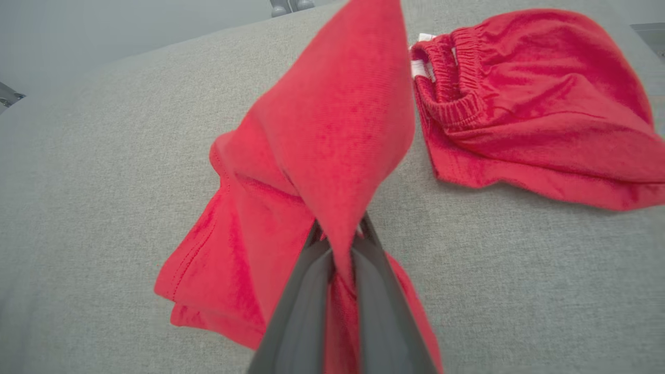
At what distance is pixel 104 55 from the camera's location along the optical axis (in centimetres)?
71.5

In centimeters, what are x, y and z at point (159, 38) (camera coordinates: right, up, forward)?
(-46.6, 39.5, 67.5)

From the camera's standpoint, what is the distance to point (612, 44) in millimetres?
183

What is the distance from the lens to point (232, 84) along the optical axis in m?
0.301

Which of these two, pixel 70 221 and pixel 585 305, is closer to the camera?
pixel 585 305

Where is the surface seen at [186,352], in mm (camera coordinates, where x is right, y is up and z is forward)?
(-117, -135, 201)

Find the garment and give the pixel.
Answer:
(337,130)

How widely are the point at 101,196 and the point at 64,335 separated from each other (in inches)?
5.49

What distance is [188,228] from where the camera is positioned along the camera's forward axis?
23.3 centimetres

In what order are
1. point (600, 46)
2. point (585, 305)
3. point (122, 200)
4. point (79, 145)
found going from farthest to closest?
point (79, 145)
point (122, 200)
point (600, 46)
point (585, 305)

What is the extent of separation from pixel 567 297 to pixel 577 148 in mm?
96

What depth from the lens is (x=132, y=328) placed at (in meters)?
0.216

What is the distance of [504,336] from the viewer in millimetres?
161

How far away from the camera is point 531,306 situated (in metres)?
0.162

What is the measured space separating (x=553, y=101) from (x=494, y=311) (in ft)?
0.497

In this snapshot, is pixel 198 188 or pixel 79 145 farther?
pixel 79 145

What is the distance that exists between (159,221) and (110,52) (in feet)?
2.559

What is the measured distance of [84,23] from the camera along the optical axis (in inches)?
24.80
